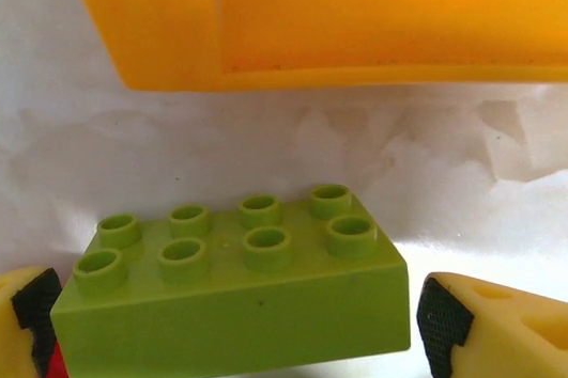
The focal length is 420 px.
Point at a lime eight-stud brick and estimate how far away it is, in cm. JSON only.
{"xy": [265, 285], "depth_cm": 7.3}
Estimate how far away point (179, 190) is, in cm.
10.1
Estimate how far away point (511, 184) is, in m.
0.10
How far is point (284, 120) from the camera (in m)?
0.10
